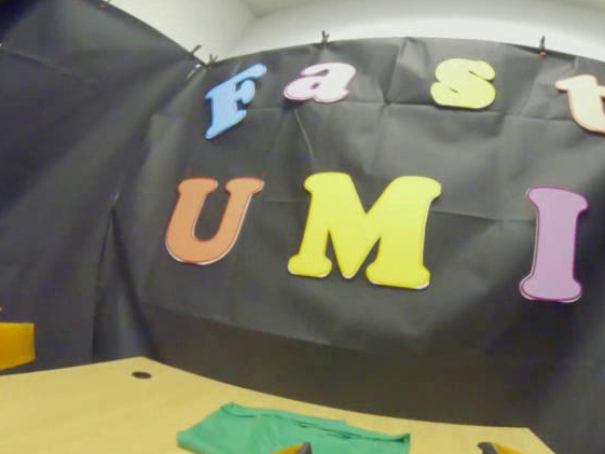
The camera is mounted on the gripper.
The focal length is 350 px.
For this image, determine the depth of point (198, 330). [centimetres]
Answer:
87.6
For this image, determine the depth of point (424, 379). [centimetres]
Answer:
68.0
For this image, determine the depth of point (339, 382). [centimetres]
Answer:
74.1
For this image, determine the depth of point (221, 245). [centimetres]
Answer:
94.9
For this image, determine the depth of point (236, 183). [centimetres]
Answer:
102.6
For this image, determine the depth of point (601, 241). [centimetres]
Answer:
60.6
If I drew a straight line from point (198, 330) to point (221, 245), how long would it be? [centimetres]
Answer:
26.4
Estimate how far from the lens point (237, 170) is. [centimetres]
Answer:
104.6
